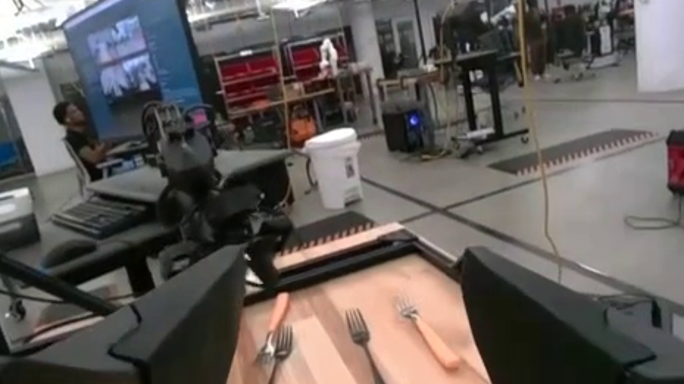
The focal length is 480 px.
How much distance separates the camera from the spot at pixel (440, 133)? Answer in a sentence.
The spot at pixel (440, 133) appears at a camera distance of 5352 millimetres.
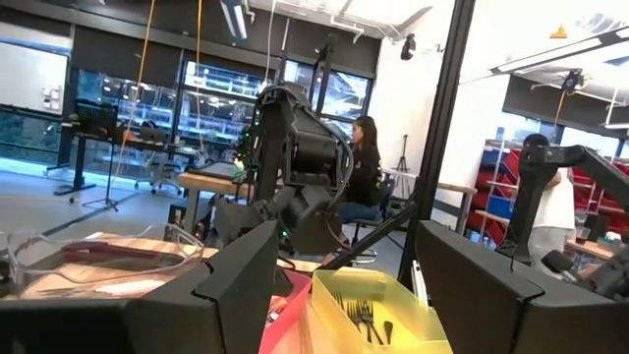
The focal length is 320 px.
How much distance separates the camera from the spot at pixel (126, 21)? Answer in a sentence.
The spot at pixel (126, 21) appears at a camera distance of 4031 millimetres.
